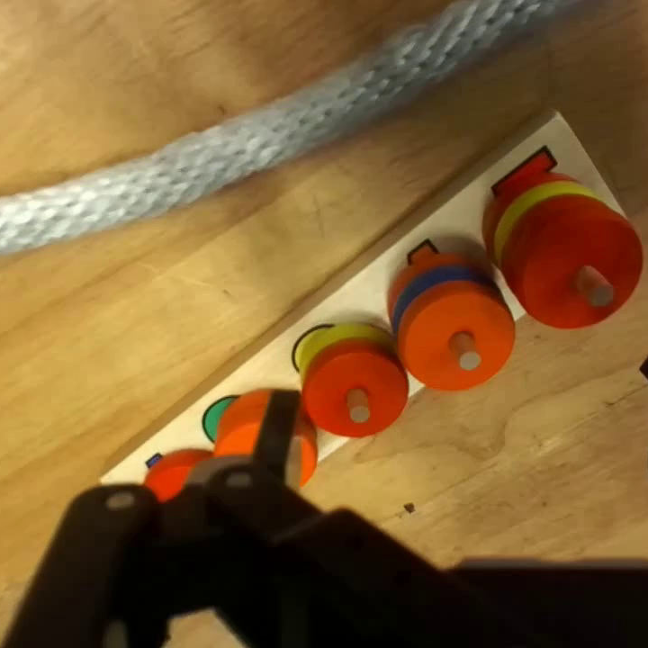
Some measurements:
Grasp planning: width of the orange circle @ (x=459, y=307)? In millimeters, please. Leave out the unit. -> 37
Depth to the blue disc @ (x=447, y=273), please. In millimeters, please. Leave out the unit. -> 211
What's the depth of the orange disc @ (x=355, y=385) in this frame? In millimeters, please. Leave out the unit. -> 224
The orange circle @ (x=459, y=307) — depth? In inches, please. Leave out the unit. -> 8.0
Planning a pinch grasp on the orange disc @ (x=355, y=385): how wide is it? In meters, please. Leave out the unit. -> 0.036
